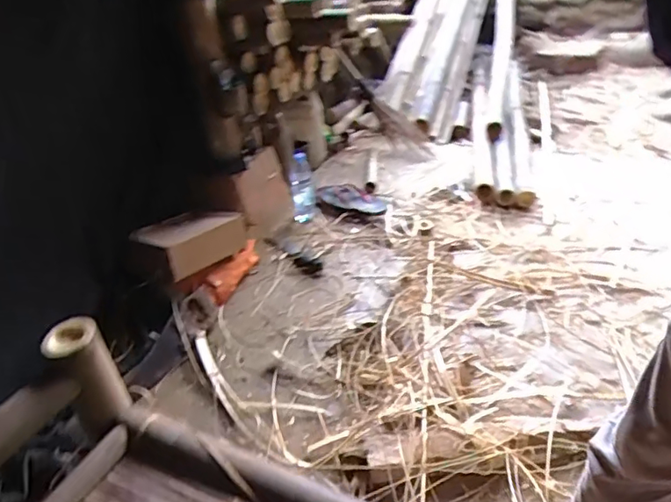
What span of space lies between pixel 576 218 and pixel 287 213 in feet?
3.183

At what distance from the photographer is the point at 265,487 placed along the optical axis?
75.2cm

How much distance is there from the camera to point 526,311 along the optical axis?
146.6 cm

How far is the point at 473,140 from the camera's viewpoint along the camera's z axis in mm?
2351

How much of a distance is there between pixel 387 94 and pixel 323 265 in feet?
3.879

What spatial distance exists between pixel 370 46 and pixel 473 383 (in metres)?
1.694

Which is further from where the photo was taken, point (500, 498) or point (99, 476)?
point (500, 498)

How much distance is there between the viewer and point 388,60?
8.759ft

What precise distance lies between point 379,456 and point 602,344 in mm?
658

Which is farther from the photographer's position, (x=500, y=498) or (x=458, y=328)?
(x=458, y=328)

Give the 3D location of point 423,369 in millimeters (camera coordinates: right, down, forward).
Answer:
(201, 269, 1272)

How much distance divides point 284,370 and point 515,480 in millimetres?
566

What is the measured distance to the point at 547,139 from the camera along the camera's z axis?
236.5 cm

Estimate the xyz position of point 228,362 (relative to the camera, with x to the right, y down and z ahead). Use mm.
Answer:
(-264, 275, 1385)

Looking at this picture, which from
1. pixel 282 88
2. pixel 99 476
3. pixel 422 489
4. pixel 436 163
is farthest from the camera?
pixel 436 163

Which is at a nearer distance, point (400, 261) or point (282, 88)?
point (400, 261)

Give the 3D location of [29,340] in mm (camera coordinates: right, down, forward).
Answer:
(-728, 214, 1332)

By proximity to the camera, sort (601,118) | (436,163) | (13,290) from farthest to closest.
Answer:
1. (601,118)
2. (436,163)
3. (13,290)

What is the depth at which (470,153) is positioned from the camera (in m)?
2.289

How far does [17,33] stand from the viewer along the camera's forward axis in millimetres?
1176

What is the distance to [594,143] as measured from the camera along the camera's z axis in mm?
2382

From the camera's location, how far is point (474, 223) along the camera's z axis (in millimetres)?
1847

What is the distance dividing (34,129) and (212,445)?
0.944m
